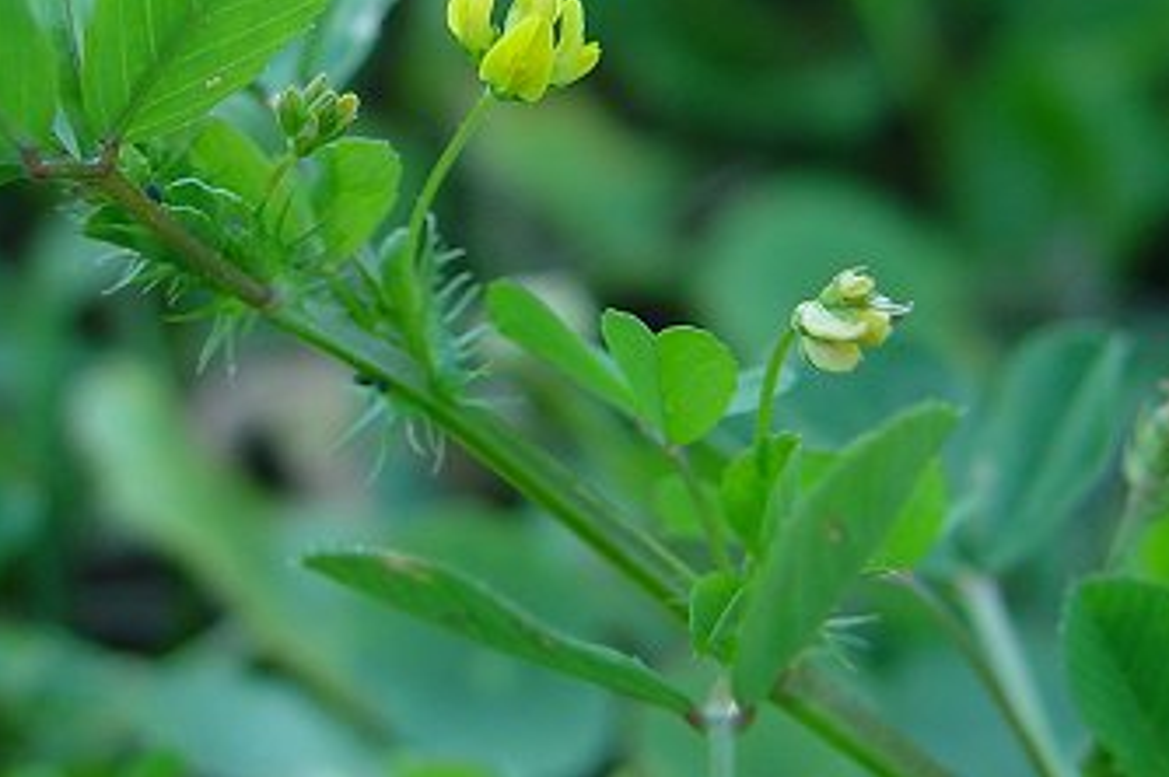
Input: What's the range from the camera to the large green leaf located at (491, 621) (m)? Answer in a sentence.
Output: Seen from the camera, the large green leaf located at (491, 621) lies at a depth of 0.13 metres.
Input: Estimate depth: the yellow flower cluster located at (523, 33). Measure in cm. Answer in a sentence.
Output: Looking through the camera, the yellow flower cluster located at (523, 33) is about 13 centimetres away.
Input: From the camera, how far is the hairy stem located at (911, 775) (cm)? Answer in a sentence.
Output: From the lens, the hairy stem located at (911, 775) is about 14 centimetres away.
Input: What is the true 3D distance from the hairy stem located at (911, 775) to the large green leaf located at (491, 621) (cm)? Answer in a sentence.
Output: The vector from the hairy stem located at (911, 775) to the large green leaf located at (491, 621) has a length of 2 centimetres.
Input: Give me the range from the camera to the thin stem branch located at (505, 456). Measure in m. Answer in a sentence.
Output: From the lens, the thin stem branch located at (505, 456) is about 0.13 metres away.
